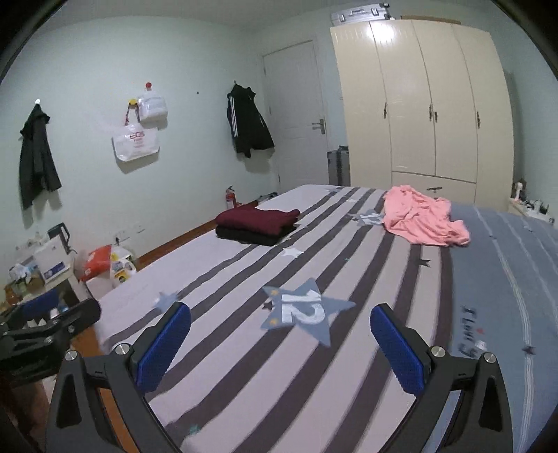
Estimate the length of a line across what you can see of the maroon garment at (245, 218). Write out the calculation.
True span ~ 30.4 cm
Edges: (217, 216), (293, 223)
Apparent span = sqrt((293 - 217)**2 + (223 - 216)**2) = 76 px
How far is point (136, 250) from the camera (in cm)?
166.7
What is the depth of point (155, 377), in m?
0.062
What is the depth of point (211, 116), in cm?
202.0
